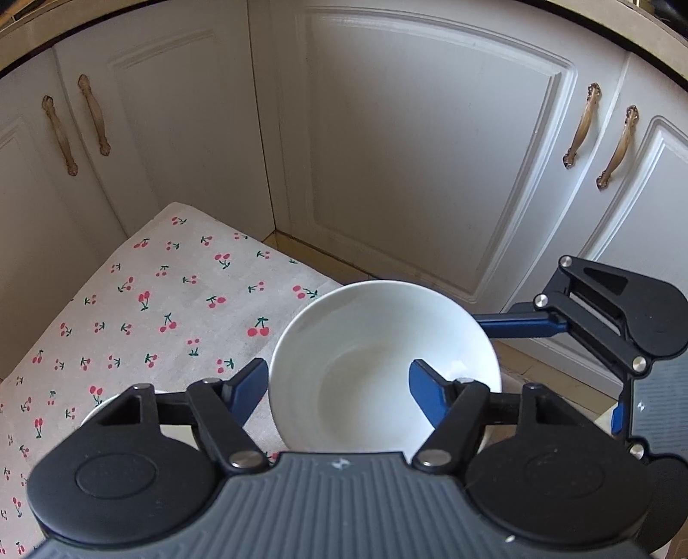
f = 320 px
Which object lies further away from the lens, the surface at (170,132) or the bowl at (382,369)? surface at (170,132)
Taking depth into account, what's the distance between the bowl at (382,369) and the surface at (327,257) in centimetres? 71.9
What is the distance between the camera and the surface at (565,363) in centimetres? 63.3
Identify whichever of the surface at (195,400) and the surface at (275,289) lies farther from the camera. surface at (275,289)
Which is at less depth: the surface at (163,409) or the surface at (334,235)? surface at (163,409)
